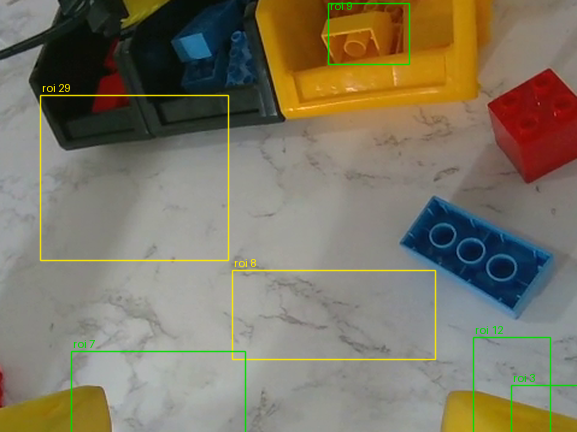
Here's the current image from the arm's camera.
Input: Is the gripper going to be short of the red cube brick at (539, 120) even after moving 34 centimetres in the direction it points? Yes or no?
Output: no
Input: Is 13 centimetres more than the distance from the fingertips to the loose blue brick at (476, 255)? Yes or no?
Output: no
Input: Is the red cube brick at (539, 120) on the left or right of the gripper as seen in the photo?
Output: right
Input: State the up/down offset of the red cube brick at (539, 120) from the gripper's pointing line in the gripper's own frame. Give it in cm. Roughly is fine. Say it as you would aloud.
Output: up three centimetres
